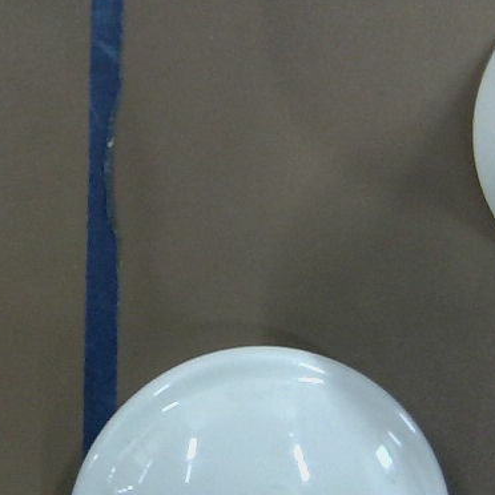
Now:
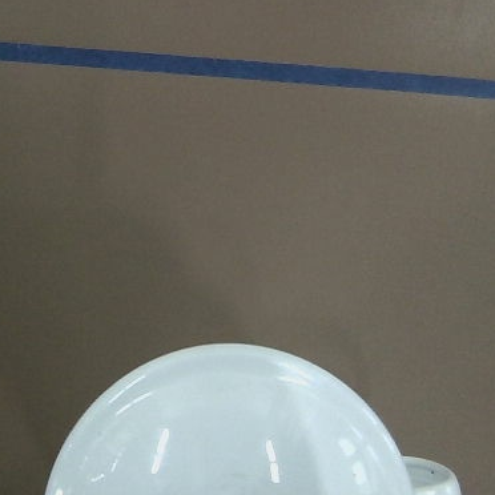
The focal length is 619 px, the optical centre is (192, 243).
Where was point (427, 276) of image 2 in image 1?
out of view
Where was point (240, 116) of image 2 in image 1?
out of view
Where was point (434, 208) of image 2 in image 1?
out of view
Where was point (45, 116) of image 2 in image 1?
out of view
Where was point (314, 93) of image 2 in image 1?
out of view
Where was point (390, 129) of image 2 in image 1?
out of view
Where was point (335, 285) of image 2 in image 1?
out of view
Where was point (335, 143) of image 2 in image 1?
out of view
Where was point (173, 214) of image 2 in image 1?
out of view
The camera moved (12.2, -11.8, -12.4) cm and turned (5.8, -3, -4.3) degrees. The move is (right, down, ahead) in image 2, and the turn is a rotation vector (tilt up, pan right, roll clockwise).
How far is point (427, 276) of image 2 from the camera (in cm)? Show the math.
Same point in image 1: out of view, so can't triangulate
Depth by eye ~ 31.1 cm
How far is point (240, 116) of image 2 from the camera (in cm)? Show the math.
Same point in image 1: out of view, so can't triangulate
Depth by eye ~ 31.9 cm
